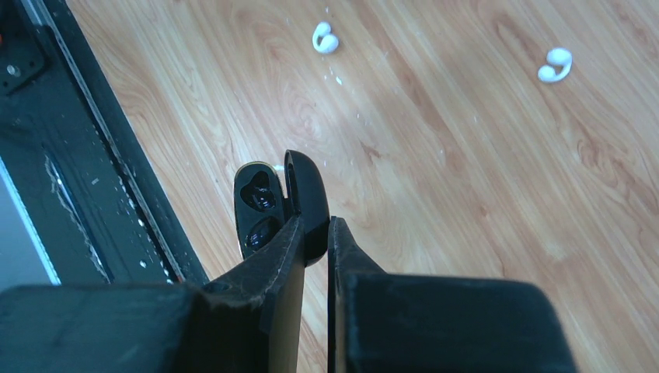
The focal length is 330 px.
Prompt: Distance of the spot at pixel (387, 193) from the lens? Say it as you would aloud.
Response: Thirty-one centimetres

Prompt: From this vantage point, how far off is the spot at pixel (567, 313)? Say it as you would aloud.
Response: Twenty-eight centimetres

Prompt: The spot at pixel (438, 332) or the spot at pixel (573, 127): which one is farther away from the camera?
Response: The spot at pixel (573, 127)

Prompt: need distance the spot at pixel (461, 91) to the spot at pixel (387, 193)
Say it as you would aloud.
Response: Eleven centimetres

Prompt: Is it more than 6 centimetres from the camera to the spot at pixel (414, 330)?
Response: No

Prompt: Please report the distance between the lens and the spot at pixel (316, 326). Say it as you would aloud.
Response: Thirty-two centimetres

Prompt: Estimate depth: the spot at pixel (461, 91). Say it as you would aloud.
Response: Thirty centimetres

